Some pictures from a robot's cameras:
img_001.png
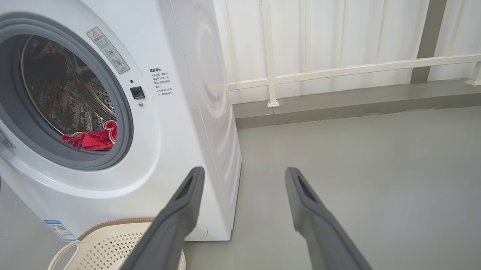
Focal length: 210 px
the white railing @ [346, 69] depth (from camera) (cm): 105.2
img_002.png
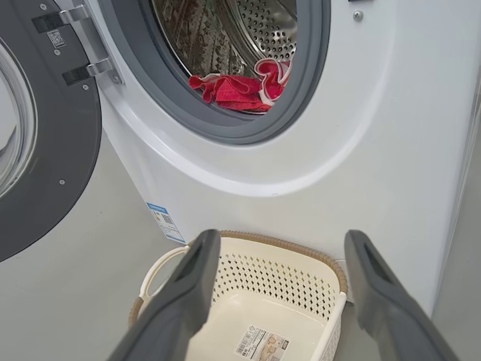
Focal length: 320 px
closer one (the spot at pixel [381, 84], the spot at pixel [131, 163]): spot at pixel [381, 84]
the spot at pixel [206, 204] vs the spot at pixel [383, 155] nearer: spot at pixel [383, 155]
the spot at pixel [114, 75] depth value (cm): 51.4
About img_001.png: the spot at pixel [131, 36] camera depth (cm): 31.0
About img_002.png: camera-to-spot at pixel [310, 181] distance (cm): 39.3
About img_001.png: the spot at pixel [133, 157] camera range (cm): 45.7
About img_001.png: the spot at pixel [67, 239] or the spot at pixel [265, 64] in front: spot at pixel [67, 239]
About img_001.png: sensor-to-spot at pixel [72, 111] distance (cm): 61.5
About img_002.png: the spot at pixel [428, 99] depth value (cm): 25.0
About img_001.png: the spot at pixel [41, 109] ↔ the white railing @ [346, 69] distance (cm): 123.0
